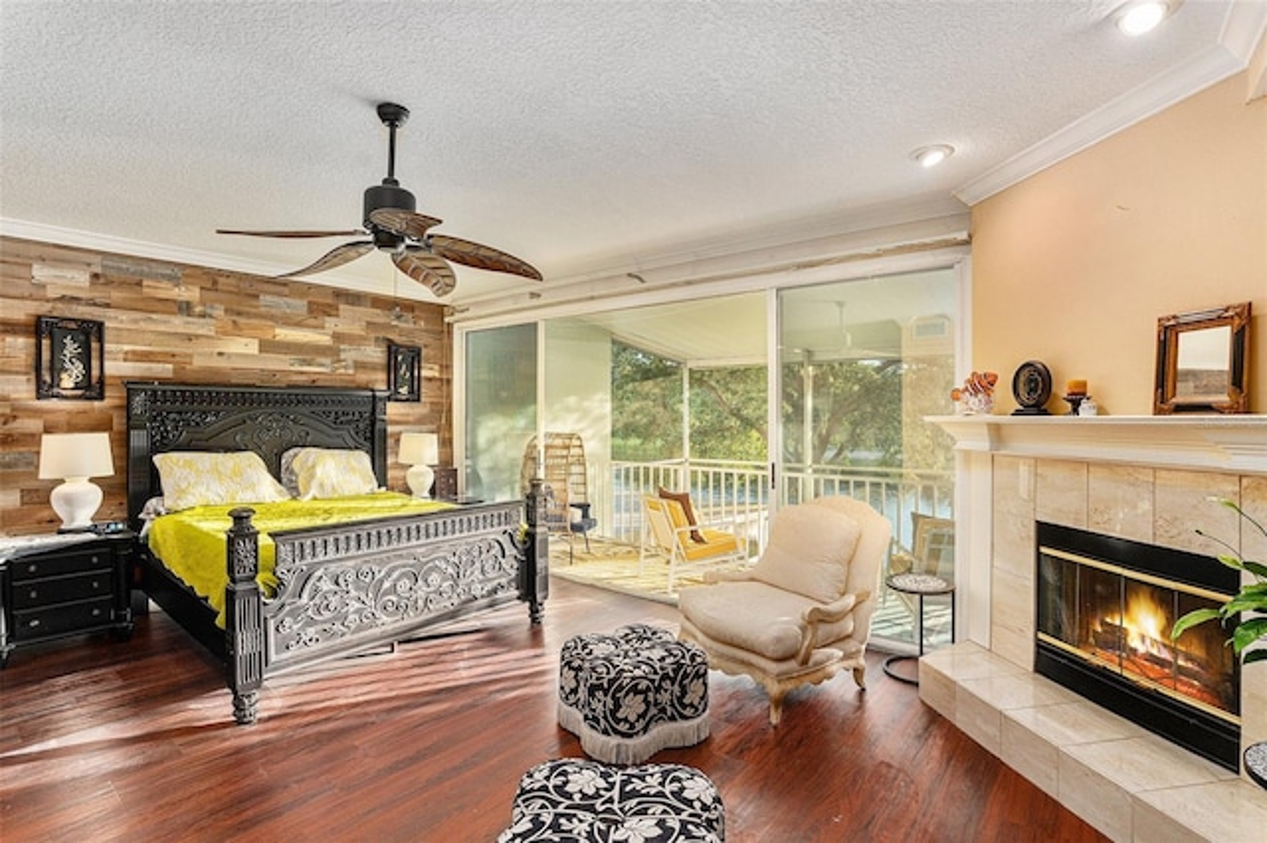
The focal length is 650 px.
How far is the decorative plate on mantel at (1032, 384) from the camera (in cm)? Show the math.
Edge pixels: (1032, 360), (1032, 415)
True size ≈ 24.9 cm
Size in the image = 415 − 360 = 55 px
Distance = focal length × true size ÷ size in the image = 650 × 24.9 ÷ 55 = 294.3 cm
